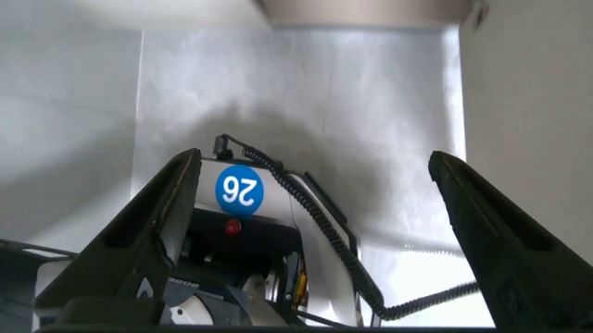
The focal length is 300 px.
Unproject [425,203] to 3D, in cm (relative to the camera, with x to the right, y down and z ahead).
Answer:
(30.1, 9.0, 70.5)

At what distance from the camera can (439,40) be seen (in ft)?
2.12

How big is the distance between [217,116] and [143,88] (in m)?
0.24

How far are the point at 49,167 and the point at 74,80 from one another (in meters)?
0.21

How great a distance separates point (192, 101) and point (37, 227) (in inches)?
17.92

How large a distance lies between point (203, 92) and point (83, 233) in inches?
19.02

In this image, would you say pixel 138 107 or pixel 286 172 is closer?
pixel 286 172

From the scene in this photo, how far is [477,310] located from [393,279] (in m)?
0.19

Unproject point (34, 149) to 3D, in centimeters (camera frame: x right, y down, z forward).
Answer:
(-55.5, -3.3, 64.3)

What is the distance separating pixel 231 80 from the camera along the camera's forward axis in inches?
31.17

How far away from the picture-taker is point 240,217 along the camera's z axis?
1.833ft

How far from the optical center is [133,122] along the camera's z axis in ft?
2.88

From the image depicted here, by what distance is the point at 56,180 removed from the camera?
70.0cm

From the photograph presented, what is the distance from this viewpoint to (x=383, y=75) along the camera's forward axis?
0.69 m

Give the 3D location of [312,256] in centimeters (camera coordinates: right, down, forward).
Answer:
(2.9, 16.1, 53.4)

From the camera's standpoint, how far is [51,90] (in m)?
0.65

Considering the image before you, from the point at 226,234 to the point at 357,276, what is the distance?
24.7 centimetres

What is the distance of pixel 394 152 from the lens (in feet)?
2.33

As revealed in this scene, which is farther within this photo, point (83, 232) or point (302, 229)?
point (83, 232)

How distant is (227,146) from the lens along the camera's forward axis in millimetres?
614

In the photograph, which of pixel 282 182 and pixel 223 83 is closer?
pixel 282 182
